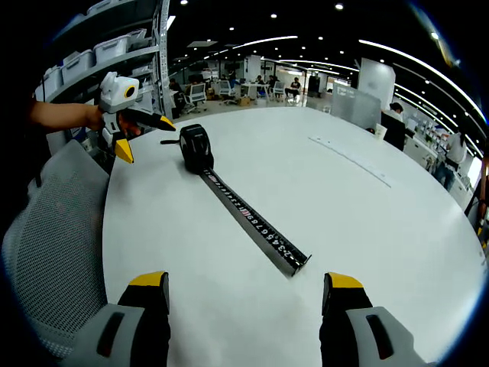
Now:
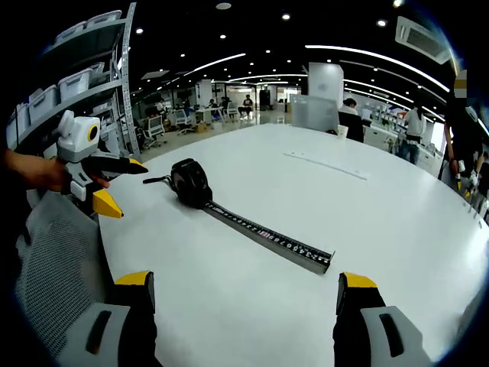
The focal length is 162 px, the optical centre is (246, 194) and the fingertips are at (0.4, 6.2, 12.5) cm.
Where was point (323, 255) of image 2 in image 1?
[298, 254]
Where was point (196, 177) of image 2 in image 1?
[197, 142]
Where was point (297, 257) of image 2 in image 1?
[269, 246]
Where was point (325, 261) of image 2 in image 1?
[296, 262]
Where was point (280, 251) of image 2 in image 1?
[253, 234]
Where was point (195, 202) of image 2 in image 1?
[193, 167]
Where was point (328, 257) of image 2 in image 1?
[302, 259]
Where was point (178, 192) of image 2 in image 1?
[183, 155]
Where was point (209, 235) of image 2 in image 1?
[195, 201]
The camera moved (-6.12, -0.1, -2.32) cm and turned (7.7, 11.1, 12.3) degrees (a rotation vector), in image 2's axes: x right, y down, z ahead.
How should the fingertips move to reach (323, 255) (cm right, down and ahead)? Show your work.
Match in image 1: (298, 254)
Lens distortion: too large to triangulate
Depth ≈ 18.8 cm
Right of the camera ≈ 10.3 cm
Down from the camera ≈ 8.0 cm
From the fingertips = (right, down, depth) - fingertips = (10.3, 8.0, 18.8) - (0.4, 6.2, 12.5) = (9.9, 1.8, 6.3) cm
Would closing now pinch that exact spot? no
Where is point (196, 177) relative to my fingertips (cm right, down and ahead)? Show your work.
Match in image 1: (197, 142)
Lens distortion: small
Without the rotation = (197, 142) rotated by (-7.7, -11.1, -12.3) degrees = (154, 177)
Disparity in x = 154 - 196 = -42 px
Pixels from centre = 154 - 246 = -92 px
Depth = (focal length × move right - pixels from centre × move ahead) / disparity = (162 × (-6.12) - (-92) × (-2.32)) / (-42) = (-991.44 - 213.44) / (-42) = -1204.88 / (-42) = 28.7 cm
Right of the camera ≈ -9.2 cm
Down from the camera ≈ -3.3 cm
From the fingertips = (right, down, depth) - fingertips = (-9.2, -3.3, 28.7) - (0.4, 6.2, 12.5) = (-9.6, -9.5, 16.2) cm
Would closing now pinch that exact spot? no
